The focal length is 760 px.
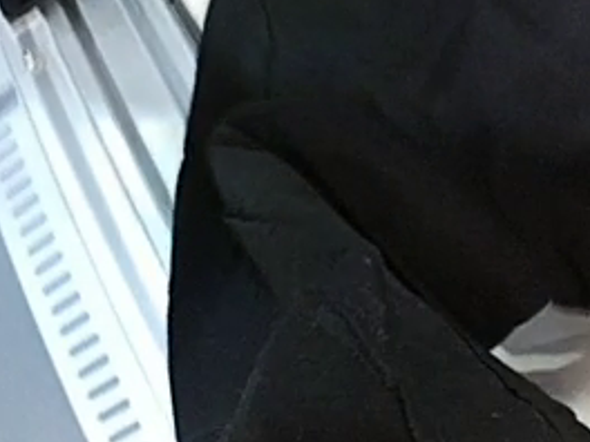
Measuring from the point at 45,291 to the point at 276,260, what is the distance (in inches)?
4.71

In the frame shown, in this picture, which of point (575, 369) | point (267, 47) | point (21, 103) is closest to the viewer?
point (575, 369)

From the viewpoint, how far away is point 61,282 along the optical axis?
34.5 cm

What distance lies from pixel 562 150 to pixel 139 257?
0.186m

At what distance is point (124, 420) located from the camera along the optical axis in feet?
1.053

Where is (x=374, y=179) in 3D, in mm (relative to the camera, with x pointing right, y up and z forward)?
(32, 16, 306)

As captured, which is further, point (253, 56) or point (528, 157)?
point (253, 56)

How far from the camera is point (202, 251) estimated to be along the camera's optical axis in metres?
0.317

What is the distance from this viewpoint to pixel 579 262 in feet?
0.915

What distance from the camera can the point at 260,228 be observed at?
306mm

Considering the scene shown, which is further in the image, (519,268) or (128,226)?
(128,226)

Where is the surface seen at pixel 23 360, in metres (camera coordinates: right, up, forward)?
(-0.126, -0.068, 0.341)

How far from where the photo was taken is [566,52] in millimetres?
300

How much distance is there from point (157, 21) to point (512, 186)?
191 mm

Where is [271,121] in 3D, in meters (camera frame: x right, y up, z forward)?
(-0.010, 0.042, 0.322)

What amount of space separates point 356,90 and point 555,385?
0.147 meters

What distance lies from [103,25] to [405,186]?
181 mm

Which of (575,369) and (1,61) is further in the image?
(1,61)

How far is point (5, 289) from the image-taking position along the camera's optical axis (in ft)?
1.156

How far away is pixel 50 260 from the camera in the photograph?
0.349m

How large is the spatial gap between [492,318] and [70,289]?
18.8 centimetres

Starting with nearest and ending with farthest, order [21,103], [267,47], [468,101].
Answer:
[468,101] → [267,47] → [21,103]

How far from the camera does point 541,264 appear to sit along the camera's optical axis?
0.928 ft
